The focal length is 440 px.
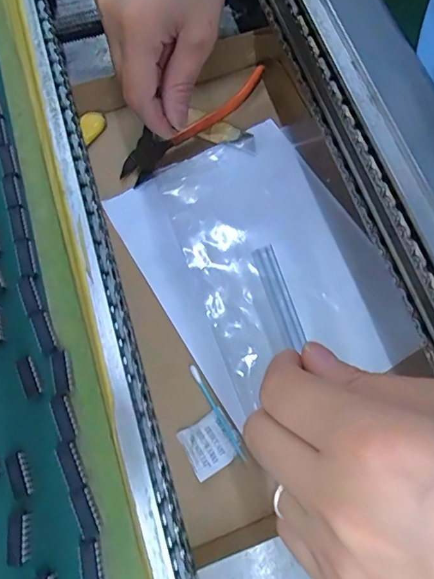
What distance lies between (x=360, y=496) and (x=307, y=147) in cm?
31.6

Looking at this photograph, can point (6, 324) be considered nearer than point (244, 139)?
Yes

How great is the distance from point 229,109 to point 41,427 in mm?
299

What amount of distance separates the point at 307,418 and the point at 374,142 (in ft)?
0.607

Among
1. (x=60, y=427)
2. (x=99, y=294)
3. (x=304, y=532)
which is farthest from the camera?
(x=99, y=294)

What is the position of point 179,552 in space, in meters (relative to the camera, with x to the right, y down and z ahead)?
(-0.016, 0.115, 0.191)

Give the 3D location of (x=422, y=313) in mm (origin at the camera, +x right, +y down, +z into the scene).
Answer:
(118, 14, 256)

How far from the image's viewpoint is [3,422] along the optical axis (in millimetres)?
191

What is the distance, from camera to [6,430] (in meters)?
0.190

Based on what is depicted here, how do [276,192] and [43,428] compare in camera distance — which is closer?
[43,428]

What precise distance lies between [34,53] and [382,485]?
0.971 ft

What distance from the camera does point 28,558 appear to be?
0.174 metres

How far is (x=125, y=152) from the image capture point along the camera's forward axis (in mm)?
392

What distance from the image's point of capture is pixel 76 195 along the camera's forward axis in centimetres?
24.0

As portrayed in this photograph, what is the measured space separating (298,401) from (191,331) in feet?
0.588

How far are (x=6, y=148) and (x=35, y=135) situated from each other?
0.019m

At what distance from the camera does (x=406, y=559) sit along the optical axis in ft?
0.391

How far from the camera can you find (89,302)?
0.216 metres

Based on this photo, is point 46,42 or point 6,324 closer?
point 6,324

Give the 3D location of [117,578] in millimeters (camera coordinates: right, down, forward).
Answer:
(-39, 113, 170)

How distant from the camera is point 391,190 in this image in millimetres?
254

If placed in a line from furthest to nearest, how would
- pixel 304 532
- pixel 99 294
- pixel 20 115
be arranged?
1. pixel 20 115
2. pixel 99 294
3. pixel 304 532

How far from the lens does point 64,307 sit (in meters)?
0.209
